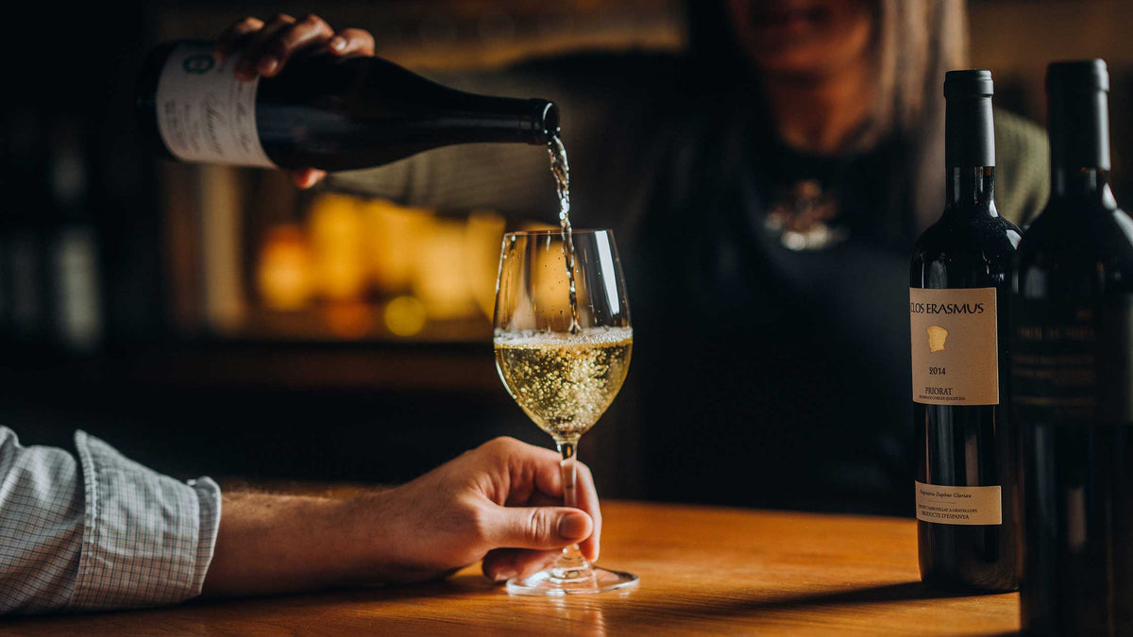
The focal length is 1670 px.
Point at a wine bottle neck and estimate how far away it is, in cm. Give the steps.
Position in the image: (1078, 129)
Edge pixels: (1076, 62), (1080, 198)
Size in pixels = sqrt((1080 - 1076)**2 + (198 - 62)**2) = 136 px
Physical size ~ 6.8 cm
Distance = focal length * physical size / size in pixels = 1670 * 6.8 / 136 = 83.5 cm
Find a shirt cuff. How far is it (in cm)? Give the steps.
Position in the image: (142, 533)
Edge pixels: (108, 444), (162, 603)
Size in pixels = sqrt((162 - 108)**2 + (603 - 444)**2) = 168 px
Physical size ~ 10.1 cm
Distance = focal length * physical size / size in pixels = 1670 * 10.1 / 168 = 100.4 cm
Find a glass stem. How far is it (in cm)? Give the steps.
Position in the image: (570, 500)
Edge pixels: (566, 440), (572, 578)
Size in pixels = sqrt((572 - 566)**2 + (578 - 440)**2) = 138 px
Physical size ~ 8.7 cm
Distance = focal length * physical size / size in pixels = 1670 * 8.7 / 138 = 105.3 cm
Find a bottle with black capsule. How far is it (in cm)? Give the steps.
Position in the image: (963, 360)
Edge pixels: (963, 71), (963, 587)
Size in pixels = 587 - 71 = 516 px
Physical size ~ 29.1 cm
Distance = focal length * physical size / size in pixels = 1670 * 29.1 / 516 = 94.2 cm
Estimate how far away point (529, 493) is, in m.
1.089
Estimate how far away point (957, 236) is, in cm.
93.7
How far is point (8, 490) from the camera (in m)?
0.998
